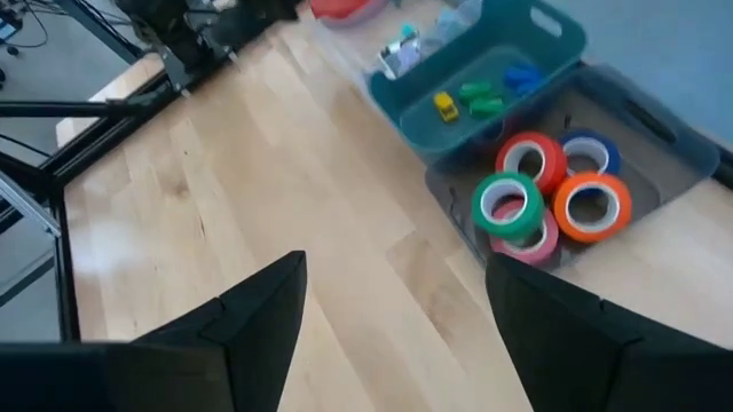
(1) The teal bin @ column 522, row 34 from the glossy green tape roll @ column 505, row 184, distance? (Unit: mm) Tell me briefly.
Solution: Estimated: 208 mm.
(2) Tell me if the glossy green tape roll would slide into a 30 mm opening without touching the sides.
Solution: nope
(3) Which has more distance from the camera: the teal bin or the glossy green tape roll? Answer in a sentence.
Solution: The teal bin is more distant.
